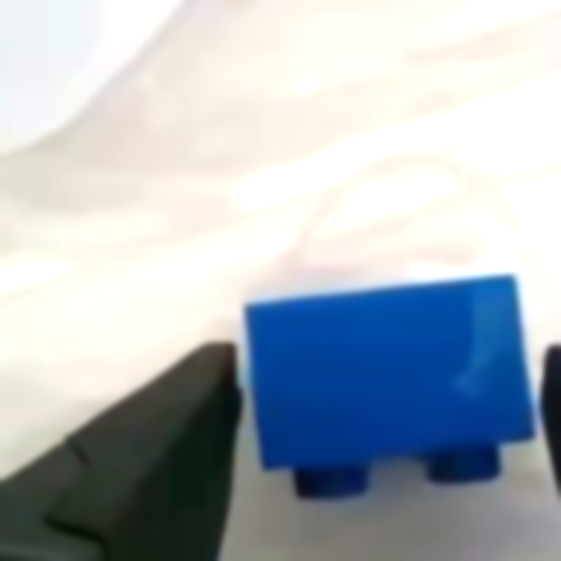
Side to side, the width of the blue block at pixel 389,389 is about 0.8 inches.
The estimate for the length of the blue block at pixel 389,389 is 1.4 inches.
